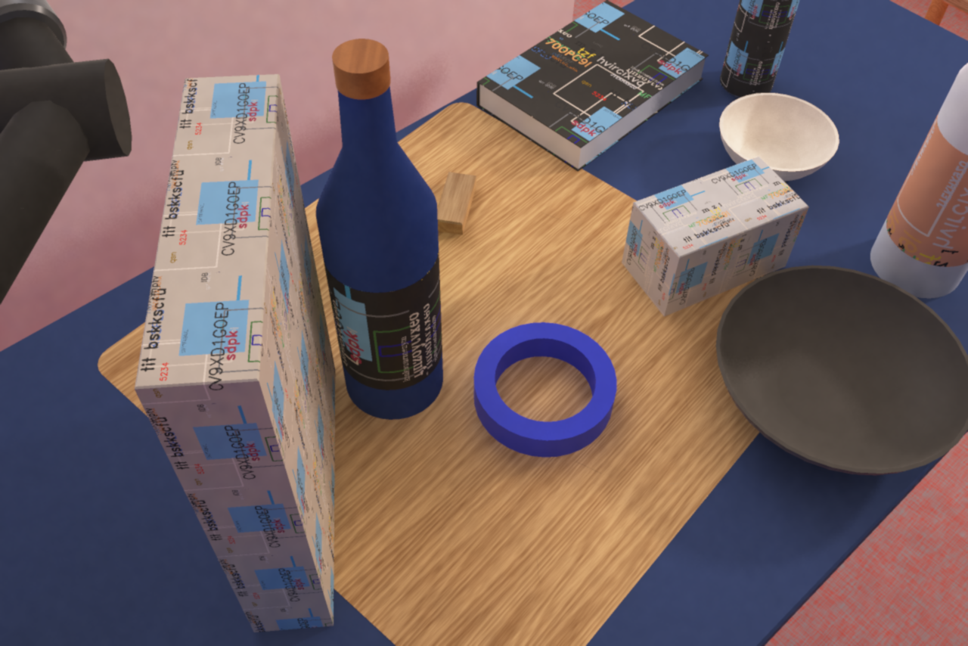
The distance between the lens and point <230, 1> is 105.8 cm.
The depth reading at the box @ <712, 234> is 74.2 cm.
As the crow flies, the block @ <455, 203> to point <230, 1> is 41.8 cm.
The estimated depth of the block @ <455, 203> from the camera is 84.2 cm.
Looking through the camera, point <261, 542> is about 51.9 cm away.
